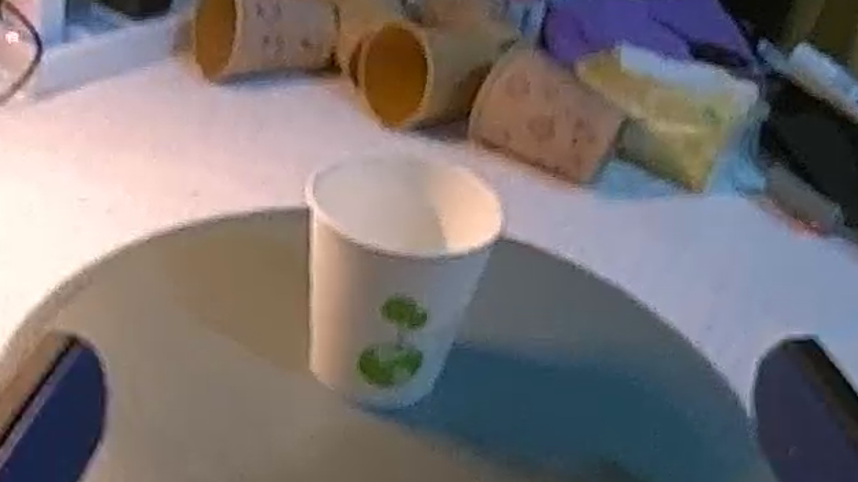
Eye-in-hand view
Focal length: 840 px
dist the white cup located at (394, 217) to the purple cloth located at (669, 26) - 488 mm
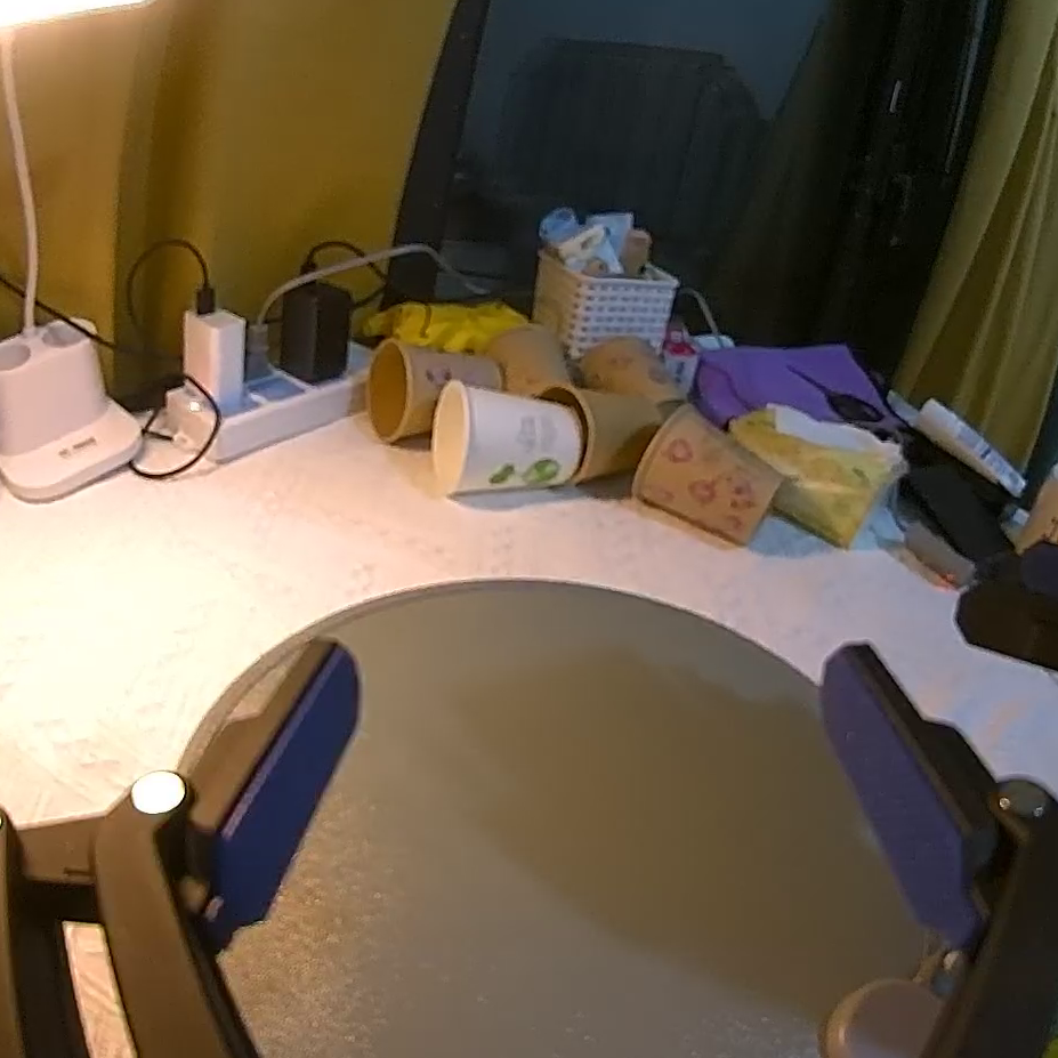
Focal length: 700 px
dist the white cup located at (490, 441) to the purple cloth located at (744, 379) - 305 mm
